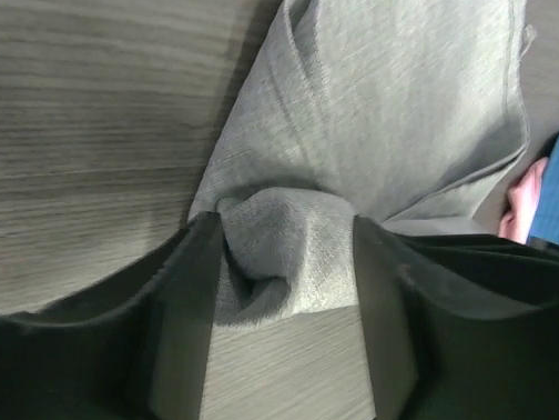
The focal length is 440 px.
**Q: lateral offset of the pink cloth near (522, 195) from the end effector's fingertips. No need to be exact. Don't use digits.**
twenty centimetres right

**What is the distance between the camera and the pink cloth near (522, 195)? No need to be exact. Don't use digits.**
thirty-eight centimetres

